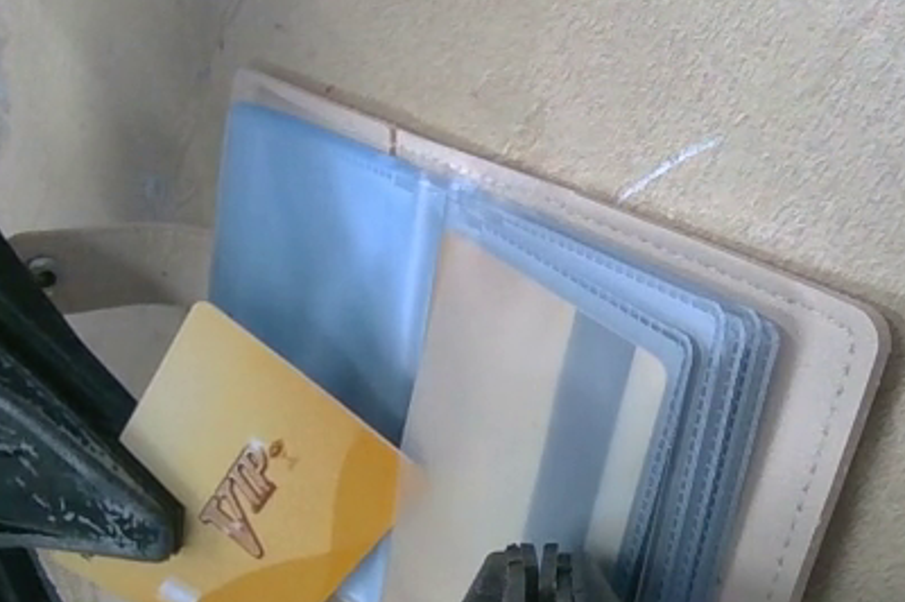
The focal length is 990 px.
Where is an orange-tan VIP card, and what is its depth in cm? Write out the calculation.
Location: (283, 474)
Edges: (127, 430), (357, 562)
Span in pixels = √((357 − 127)² + (562 − 430)²) = 265 px
Actual span ≈ 5.3 cm
Depth = focal length × actual span ÷ span in pixels = 990 × 5.3 ÷ 265 = 19.8 cm
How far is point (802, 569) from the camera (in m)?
0.14
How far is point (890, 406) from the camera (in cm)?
13.1
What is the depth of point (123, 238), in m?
0.26
